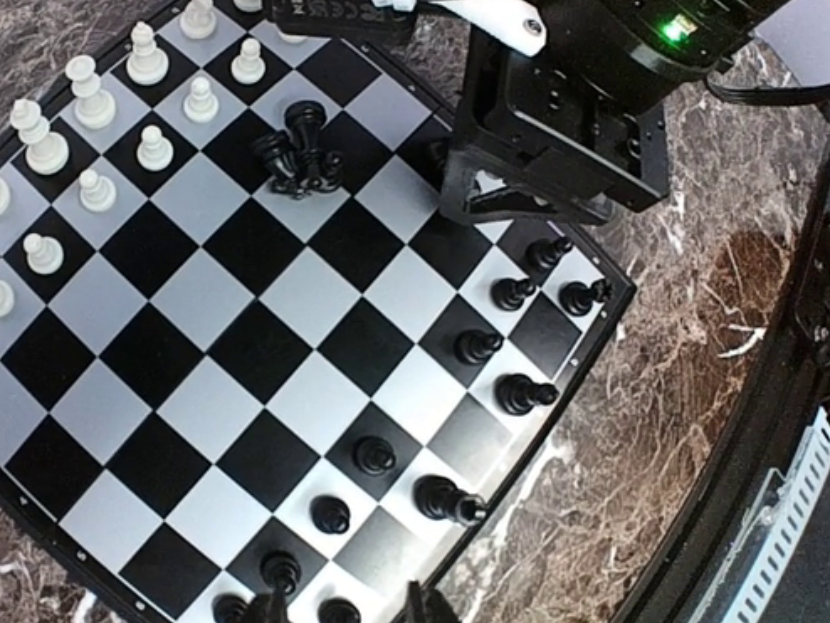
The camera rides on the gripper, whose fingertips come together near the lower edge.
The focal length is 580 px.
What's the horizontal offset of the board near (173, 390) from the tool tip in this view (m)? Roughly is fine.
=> left 0.07 m
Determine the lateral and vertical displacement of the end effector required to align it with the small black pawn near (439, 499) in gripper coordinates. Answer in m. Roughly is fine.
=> right 0.04 m, then down 0.08 m
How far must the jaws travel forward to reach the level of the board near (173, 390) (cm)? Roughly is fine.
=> 13 cm
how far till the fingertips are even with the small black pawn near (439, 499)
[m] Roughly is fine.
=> 0.11 m
